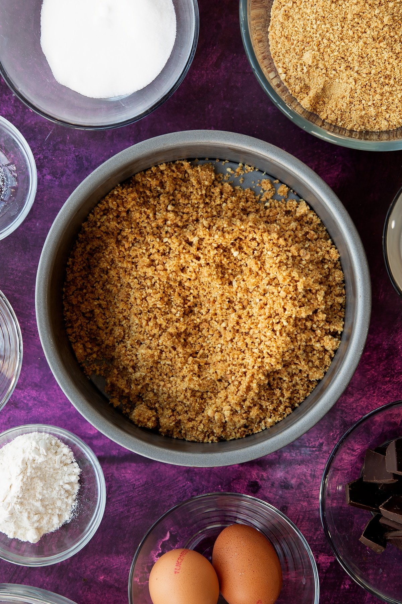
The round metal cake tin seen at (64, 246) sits 43.8 cm from the camera.
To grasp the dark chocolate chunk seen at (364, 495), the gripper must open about 1.9 cm.
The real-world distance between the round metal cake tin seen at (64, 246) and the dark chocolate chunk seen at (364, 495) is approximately 26.8 cm.
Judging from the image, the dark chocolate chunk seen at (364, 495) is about 2.9 cm long.
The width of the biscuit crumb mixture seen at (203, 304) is 18.7 cm.
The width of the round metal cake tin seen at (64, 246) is 21.7 cm.
